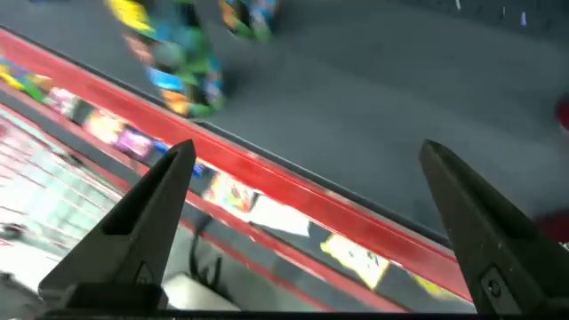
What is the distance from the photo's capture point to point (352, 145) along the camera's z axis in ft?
0.923

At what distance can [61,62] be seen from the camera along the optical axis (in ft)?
1.157

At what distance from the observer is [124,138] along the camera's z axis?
30.62 inches

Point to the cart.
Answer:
[53,209]

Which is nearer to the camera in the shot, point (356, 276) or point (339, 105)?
point (339, 105)

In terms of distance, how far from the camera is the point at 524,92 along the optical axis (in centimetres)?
30.4

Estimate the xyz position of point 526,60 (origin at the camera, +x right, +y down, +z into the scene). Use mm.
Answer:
(263, -112, 324)

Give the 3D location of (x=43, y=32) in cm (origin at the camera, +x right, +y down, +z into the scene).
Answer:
(-32.0, -17.1, 38.4)

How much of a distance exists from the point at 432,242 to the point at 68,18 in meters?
0.518

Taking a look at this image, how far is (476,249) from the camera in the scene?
0.091m

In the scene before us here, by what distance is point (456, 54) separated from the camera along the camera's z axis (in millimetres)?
332

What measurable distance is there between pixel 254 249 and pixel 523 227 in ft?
3.369

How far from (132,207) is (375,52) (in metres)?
0.324

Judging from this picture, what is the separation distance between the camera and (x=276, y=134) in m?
0.289

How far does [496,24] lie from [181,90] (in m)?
0.369

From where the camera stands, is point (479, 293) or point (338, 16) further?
point (338, 16)

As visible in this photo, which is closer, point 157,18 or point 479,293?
point 479,293

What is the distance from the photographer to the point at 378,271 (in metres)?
0.609
